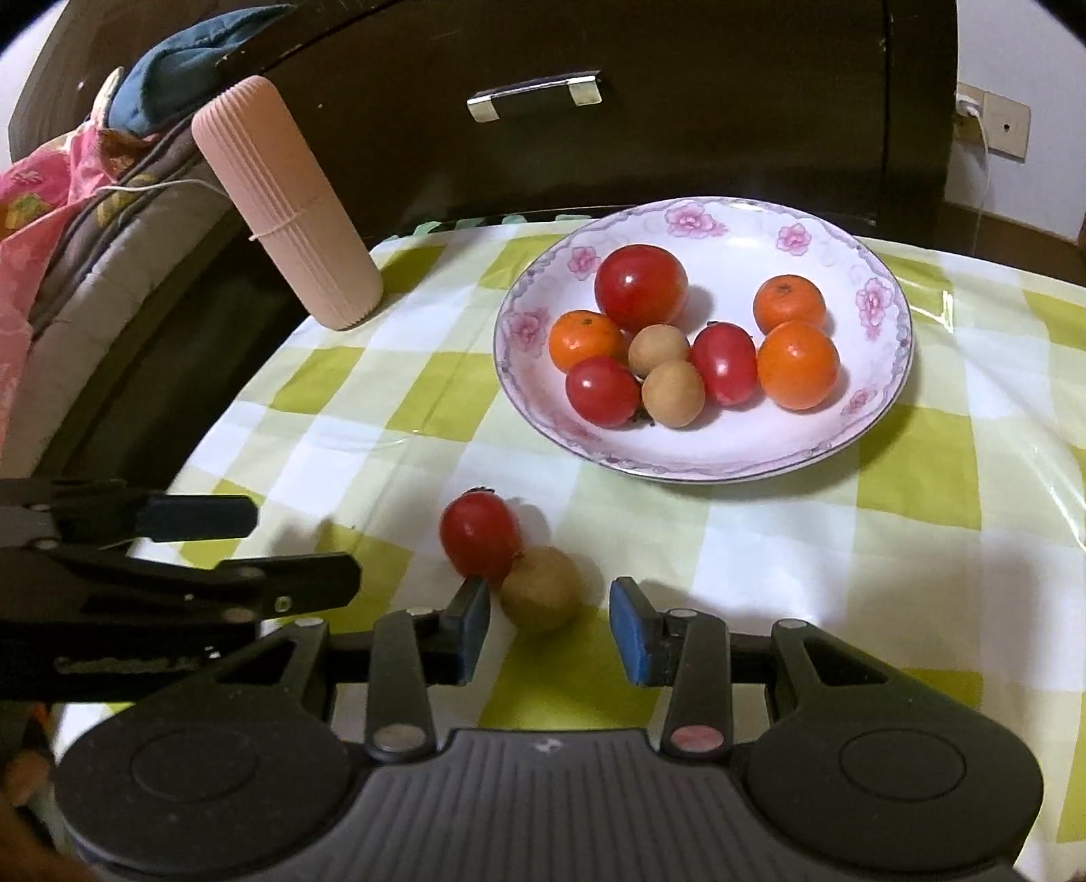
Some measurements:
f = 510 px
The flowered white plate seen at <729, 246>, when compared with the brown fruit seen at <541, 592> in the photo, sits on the right.
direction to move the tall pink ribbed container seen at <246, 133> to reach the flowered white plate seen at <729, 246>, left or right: right
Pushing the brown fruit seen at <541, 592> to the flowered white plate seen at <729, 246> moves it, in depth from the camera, farther
